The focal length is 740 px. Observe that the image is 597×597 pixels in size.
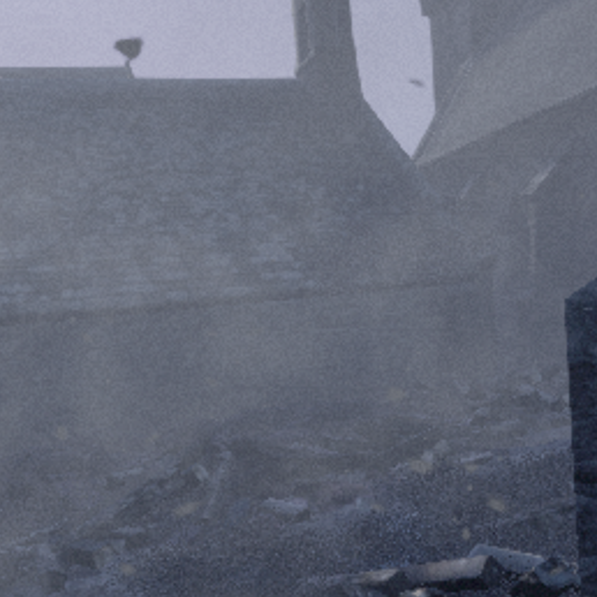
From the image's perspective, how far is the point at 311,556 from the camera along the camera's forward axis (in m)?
5.79

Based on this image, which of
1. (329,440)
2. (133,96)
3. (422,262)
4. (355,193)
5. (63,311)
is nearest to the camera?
(329,440)

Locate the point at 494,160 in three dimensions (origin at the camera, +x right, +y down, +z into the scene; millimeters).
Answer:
(6324, -4107, 25076)

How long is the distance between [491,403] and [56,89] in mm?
14991

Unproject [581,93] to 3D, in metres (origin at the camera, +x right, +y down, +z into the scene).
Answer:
(7.32, -4.97, 20.39)

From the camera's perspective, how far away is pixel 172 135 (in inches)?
818

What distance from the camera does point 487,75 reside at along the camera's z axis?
1119 inches

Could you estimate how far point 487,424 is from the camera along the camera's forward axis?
12.3 meters

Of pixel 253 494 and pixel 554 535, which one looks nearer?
pixel 554 535

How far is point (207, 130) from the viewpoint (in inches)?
836

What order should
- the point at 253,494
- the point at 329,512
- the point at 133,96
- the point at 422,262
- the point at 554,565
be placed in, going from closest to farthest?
the point at 554,565, the point at 329,512, the point at 253,494, the point at 422,262, the point at 133,96

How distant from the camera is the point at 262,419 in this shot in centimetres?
1283

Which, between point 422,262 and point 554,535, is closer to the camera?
point 554,535

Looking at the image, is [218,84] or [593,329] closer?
[593,329]

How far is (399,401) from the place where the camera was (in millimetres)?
14797

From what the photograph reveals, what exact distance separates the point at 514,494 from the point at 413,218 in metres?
13.0

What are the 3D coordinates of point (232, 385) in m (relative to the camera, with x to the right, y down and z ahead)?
(-1.42, 2.01, 16.41)

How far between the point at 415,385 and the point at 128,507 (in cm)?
940

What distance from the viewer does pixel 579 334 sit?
3301 millimetres

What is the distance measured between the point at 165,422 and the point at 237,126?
953 centimetres

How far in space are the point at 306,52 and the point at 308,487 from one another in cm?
1828

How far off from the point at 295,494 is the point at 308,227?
10414 millimetres

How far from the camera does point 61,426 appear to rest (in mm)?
15249
